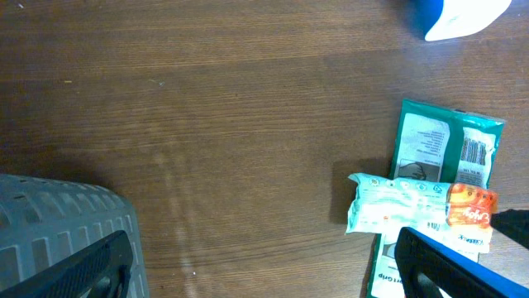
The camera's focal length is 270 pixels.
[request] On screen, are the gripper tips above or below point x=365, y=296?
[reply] above
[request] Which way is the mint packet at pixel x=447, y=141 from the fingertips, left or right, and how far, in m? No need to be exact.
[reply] 0.24 right
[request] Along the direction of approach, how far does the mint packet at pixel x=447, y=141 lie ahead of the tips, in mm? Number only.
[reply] 254
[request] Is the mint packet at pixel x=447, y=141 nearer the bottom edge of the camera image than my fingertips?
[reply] no
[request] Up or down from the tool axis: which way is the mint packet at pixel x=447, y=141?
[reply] down
